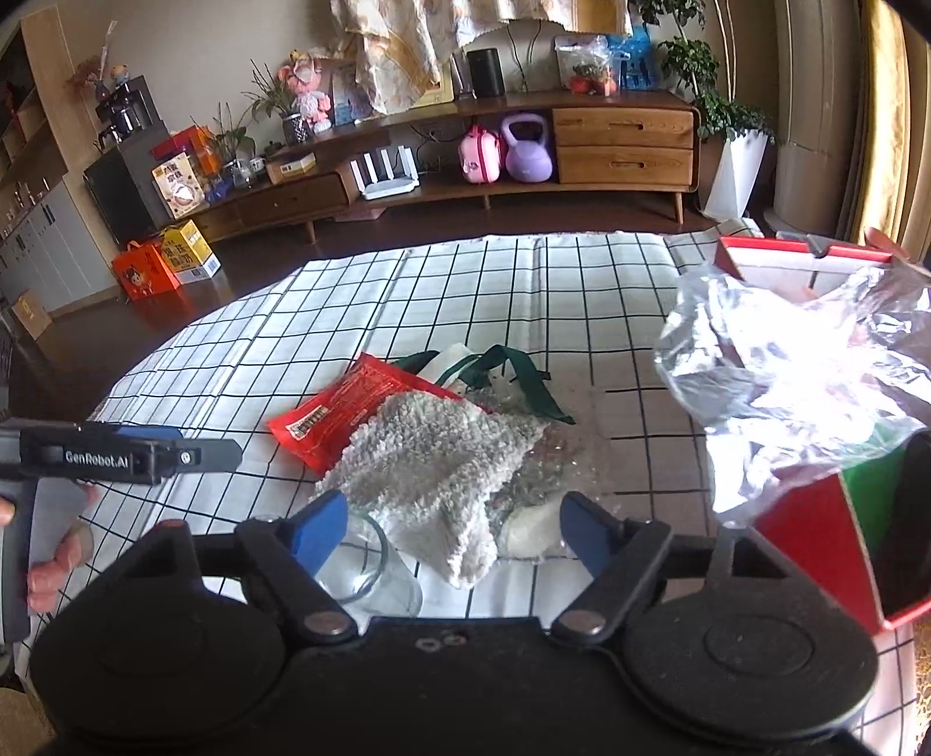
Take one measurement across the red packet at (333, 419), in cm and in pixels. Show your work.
True size ~ 12.7 cm
Edge pixels: (282, 448), (414, 374)
Size in pixels = sqrt((414 - 282)**2 + (448 - 374)**2) = 151 px
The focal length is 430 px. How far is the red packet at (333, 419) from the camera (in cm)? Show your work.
Distance = focal length * true size / size in pixels = 430 * 12.7 / 151 = 36.2 cm
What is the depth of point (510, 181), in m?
1.487
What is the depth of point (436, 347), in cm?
41.2
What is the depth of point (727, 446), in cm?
12.6
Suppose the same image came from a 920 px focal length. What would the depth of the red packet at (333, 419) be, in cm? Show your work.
Distance = focal length * true size / size in pixels = 920 * 12.7 / 151 = 77.4 cm
